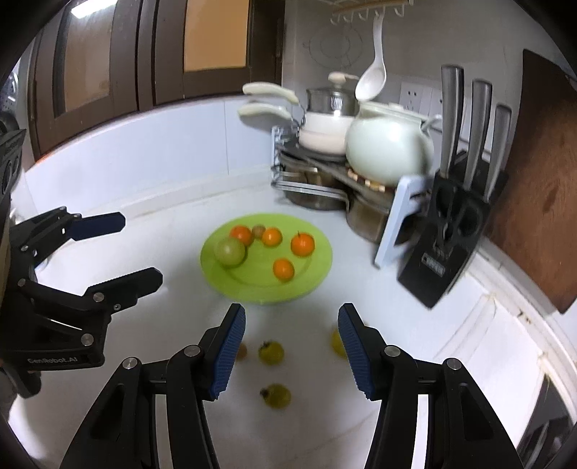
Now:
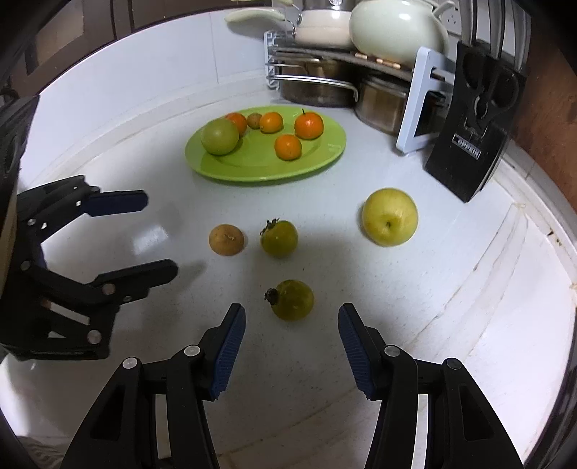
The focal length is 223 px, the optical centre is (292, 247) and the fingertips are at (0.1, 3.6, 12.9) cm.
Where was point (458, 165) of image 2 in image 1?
[426, 279]
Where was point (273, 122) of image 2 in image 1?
[273, 238]
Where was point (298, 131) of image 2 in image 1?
[293, 250]
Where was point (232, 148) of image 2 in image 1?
[239, 262]
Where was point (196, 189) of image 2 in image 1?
[209, 297]
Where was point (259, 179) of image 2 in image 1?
[260, 301]
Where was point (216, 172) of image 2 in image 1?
[225, 287]
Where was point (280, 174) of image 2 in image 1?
[276, 297]
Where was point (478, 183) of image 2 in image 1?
[442, 291]
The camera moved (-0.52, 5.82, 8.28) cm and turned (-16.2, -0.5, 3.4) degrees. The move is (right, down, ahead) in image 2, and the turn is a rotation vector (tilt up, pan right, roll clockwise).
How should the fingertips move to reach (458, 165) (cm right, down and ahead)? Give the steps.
In image 1: (426, 279)
Lens distortion: too large to triangulate
Estimated depth ≈ 21.2 cm
Right of the camera ≈ 21.4 cm
Down from the camera ≈ -10.5 cm
From the fingertips = (right, down, depth) - fingertips = (21.4, -10.5, 21.2) - (0.1, 3.6, 12.9) = (21.3, -14.1, 8.3) cm
Between the fingers? no
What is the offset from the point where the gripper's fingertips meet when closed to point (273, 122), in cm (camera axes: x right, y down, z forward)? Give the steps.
In image 1: (273, 238)
Lens distortion: too large to triangulate
Estimated depth ≈ 28.1 cm
Right of the camera ≈ -2.7 cm
Down from the camera ≈ -17.8 cm
From the fingertips = (right, down, depth) - fingertips = (-2.7, -17.8, 28.1) - (0.1, 3.6, 12.9) = (-2.8, -21.4, 15.2) cm
Between the fingers? no
